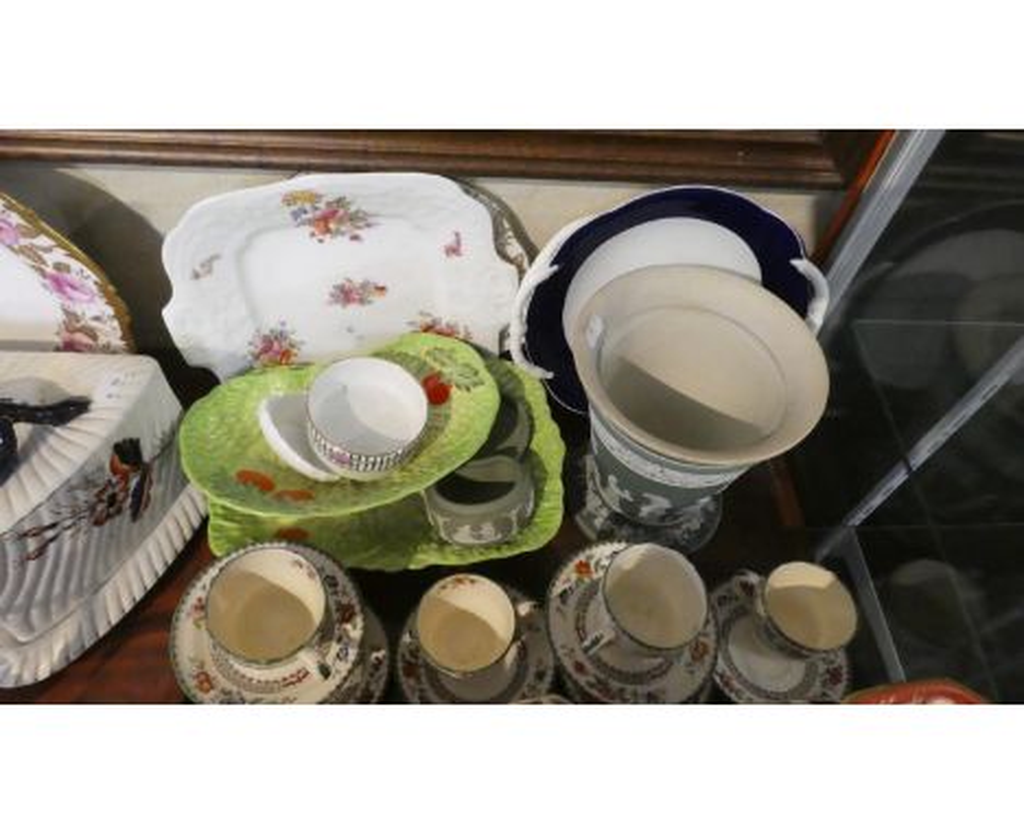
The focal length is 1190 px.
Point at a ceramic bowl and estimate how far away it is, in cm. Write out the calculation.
Pixel: (646, 246)
Edges: (515, 311), (790, 228)
Span in the image = sqrt((790 - 515)**2 + (311 - 228)**2) = 287 px
Physical span ~ 19.9 cm
Distance = focal length * physical span / span in the image = 1190 * 19.9 / 287 = 82.5 cm
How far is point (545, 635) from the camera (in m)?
0.841
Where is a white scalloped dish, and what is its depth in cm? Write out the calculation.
Pixel: (331, 270)
Edges: (173, 283), (502, 257)
Span in the image = sqrt((502 - 173)**2 + (283 - 257)**2) = 330 px
Physical span ~ 23.7 cm
Distance = focal length * physical span / span in the image = 1190 * 23.7 / 330 = 85.5 cm
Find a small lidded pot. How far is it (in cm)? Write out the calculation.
Pixel: (482, 502)
Edges: (432, 519), (532, 482)
Span in the image = sqrt((532 - 432)**2 + (519 - 482)**2) = 107 px
Physical span ~ 7.6 cm
Distance = focal length * physical span / span in the image = 1190 * 7.6 / 107 = 84.5 cm
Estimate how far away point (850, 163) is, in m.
0.810
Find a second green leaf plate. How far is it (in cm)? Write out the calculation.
Pixel: (410, 517)
Edges: (217, 552), (559, 465)
Span in the image = sqrt((559 - 217)**2 + (552 - 465)**2) = 353 px
Physical span ~ 26.0 cm
Distance = focal length * physical span / span in the image = 1190 * 26.0 / 353 = 87.6 cm
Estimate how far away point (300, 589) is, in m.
0.817
